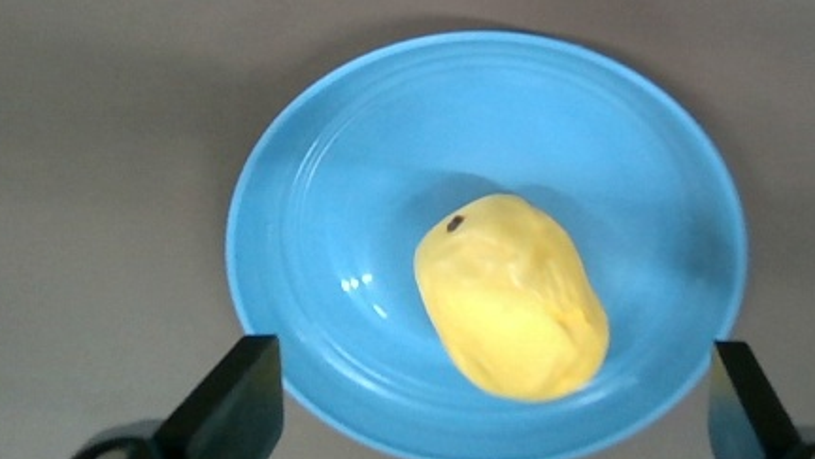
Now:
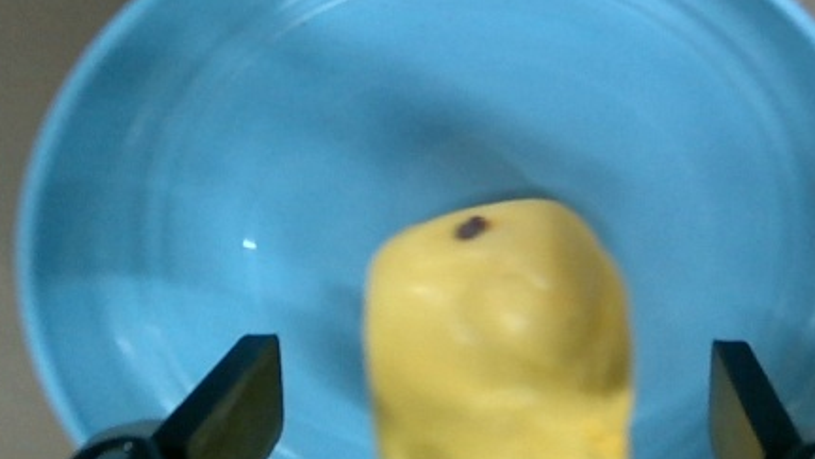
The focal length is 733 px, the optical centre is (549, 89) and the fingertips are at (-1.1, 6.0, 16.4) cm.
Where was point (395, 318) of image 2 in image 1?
[430, 284]
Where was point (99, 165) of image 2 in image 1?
[257, 247]
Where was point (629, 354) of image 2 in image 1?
[575, 276]
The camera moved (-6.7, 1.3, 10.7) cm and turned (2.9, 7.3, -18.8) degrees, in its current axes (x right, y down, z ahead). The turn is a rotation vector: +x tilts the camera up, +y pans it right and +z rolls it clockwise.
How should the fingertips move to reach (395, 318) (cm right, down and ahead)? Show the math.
In image 1: (430, 284)
Lens distortion: small
Without the rotation = (430, 284) rotated by (-2.9, -7.3, 18.8) degrees = (264, 264)
Parallax in x = 264 - 395 = -131 px
Pixels from centre = 264 - 549 = -285 px
Depth = (focal length * move right - pixels from centre * move ahead) / parallax = (733 * (-6.7) - (-285) * 10.7) / (-131) = (-4911.1 - (-3049.5)) / (-131) = -1861.6 / (-131) = 14.2 cm
Right of the camera = (x - centre x) * depth / focal length = (395 - 549) * 14.2 / 733 = -3.0 cm
Down from the camera = (y - centre y) * depth / focal length = (318 - 89) * 14.2 / 733 = 4.4 cm
From the fingertips = (right, down, depth) - fingertips = (-3.0, 4.4, 14.2) - (-1.1, 6.0, 16.4) = (-1.9, -1.6, -2.2) cm
If I closed now, would that point be between the fingertips? maybe
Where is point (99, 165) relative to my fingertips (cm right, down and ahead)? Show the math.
In image 1: (257, 247)
Lens distortion: small
Without the rotation = (257, 247) rotated by (-2.9, -7.3, 18.8) degrees = (95, 171)
Parallax in y = 171 - 165 = 6 px, too small to triangulate
Depth ≈ 15.9 cm
Right of the camera = (x - centre x) * depth / focal length = (99 - 549) * 15.9 / 733 = -9.8 cm
Down from the camera = (y - centre y) * depth / focal length = (165 - 89) * 15.9 / 733 = 1.6 cm
From the fingertips = (right, down, depth) - fingertips = (-9.8, 1.6, 15.9) - (-1.1, 6.0, 16.4) = (-8.7, -4.4, -0.5) cm
If I closed now, would that point be between the fingertips? no
